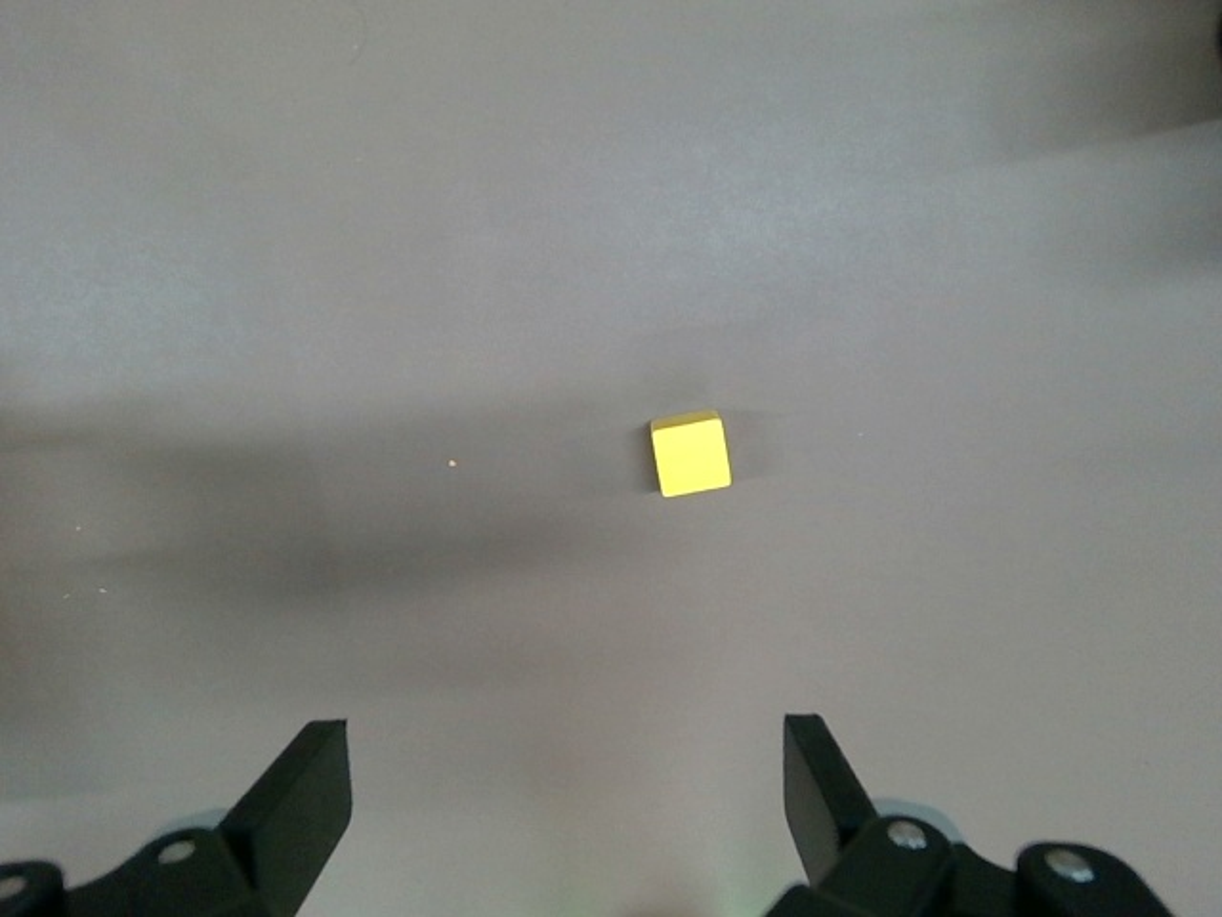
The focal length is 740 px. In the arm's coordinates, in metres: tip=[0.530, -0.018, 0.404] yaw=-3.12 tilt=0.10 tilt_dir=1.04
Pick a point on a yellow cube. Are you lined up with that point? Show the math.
Yellow cube: pixel (690, 440)
Going straight down, the gripper lands at: (624, 429)
Offset right in the picture ≈ 0.048 m
Offset up in the picture ≈ -0.002 m
Picture right, in the arm's axes = (cos(yaw), sin(yaw)) = (cos(-3.12), sin(-3.12)) = (-1.000, -0.022)
Picture up, in the arm's axes = (-sin(yaw), cos(yaw)) = (0.022, -1.000)
Move = offset right × picture right + offset up × picture up = 0.048 × (-1.000, -0.022) + (-0.002) × (0.022, -1.000) = (-0.048, 0.001) m
New position = tip + move = (0.530, -0.018) + (-0.048, 0.001) = (0.482, -0.017) m
Distance to move = √((-0.048)² + 0.001²) = 0.048 m
Lined up (within 0.02 m)? 0.048 ≥ 0.02, so no
